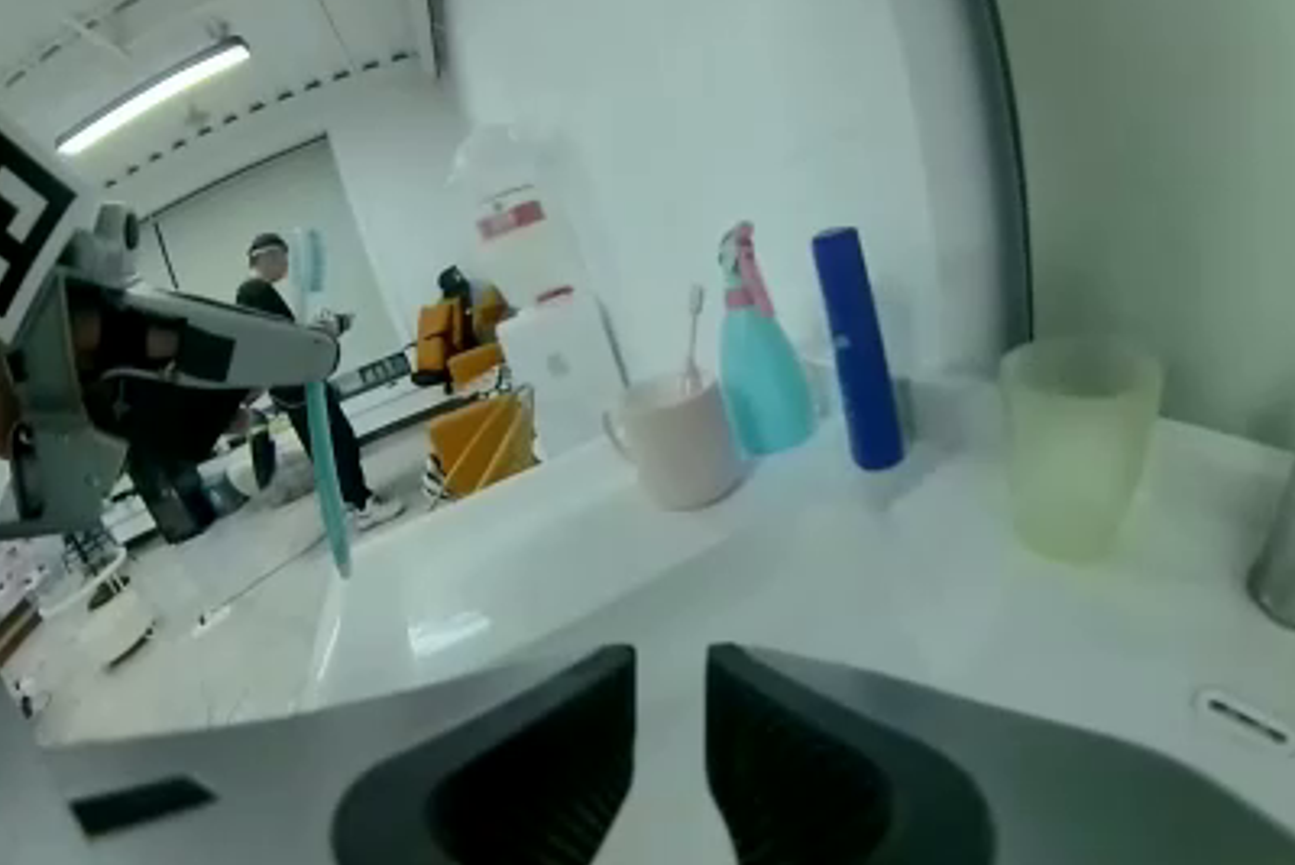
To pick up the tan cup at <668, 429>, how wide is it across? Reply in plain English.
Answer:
Something like 8.4 cm.
